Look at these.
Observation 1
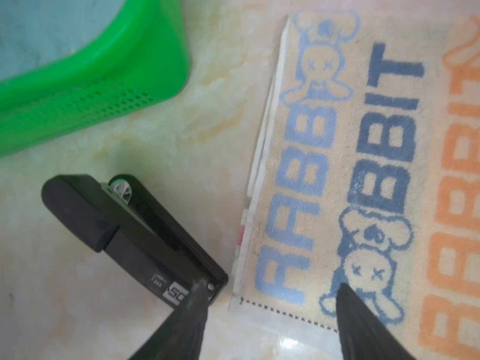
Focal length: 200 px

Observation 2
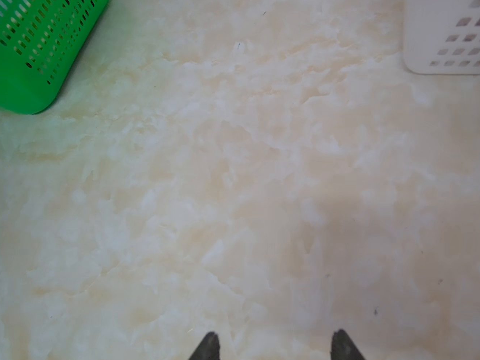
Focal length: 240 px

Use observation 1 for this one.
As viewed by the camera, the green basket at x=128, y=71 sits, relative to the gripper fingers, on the left.
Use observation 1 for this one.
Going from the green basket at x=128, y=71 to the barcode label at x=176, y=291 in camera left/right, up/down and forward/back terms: 1.4in right, 5.9in down and 0.0in forward.
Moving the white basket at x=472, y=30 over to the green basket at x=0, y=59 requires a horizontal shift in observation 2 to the left.
